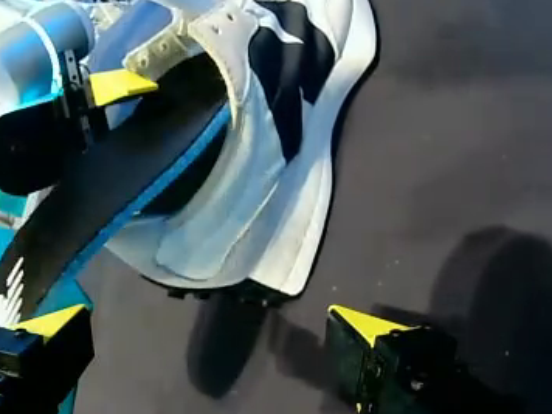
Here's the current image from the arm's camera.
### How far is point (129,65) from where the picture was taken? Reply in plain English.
It's roughly 17 centimetres from the lens.

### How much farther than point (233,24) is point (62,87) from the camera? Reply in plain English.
6 centimetres behind.

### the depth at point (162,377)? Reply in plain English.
Point (162,377) sits about 24 centimetres away.

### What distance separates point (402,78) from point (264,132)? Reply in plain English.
It's about 10 centimetres.

